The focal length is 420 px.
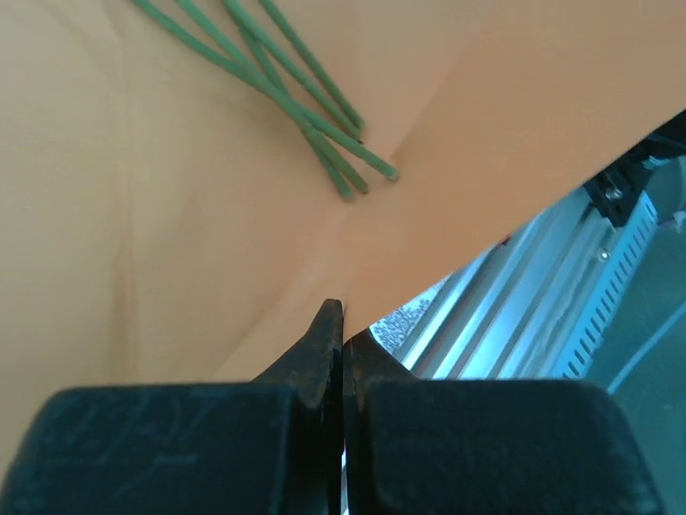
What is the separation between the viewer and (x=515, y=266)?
304 mm

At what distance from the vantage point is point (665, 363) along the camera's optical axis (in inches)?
15.83

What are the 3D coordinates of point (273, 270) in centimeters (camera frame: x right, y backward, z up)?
(-3.3, -21.4, -0.6)

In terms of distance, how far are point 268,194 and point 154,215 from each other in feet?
0.182

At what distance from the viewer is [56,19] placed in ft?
0.571

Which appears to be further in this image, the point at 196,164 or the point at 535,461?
the point at 196,164

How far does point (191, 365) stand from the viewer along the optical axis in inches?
7.68

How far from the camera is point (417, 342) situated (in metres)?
0.259

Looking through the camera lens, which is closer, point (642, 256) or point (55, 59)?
point (55, 59)

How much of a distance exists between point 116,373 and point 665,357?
0.471m

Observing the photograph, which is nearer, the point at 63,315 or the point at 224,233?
the point at 63,315

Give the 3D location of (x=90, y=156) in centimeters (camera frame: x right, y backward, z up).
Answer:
(-10.7, -17.9, 4.4)

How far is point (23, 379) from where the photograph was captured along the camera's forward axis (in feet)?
0.539

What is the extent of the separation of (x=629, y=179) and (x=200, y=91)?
0.356 meters

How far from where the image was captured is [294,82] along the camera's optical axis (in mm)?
221

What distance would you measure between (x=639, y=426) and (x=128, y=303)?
434mm

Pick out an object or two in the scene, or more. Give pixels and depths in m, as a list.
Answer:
- paper (161,215): 0.191 m

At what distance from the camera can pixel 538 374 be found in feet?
1.015
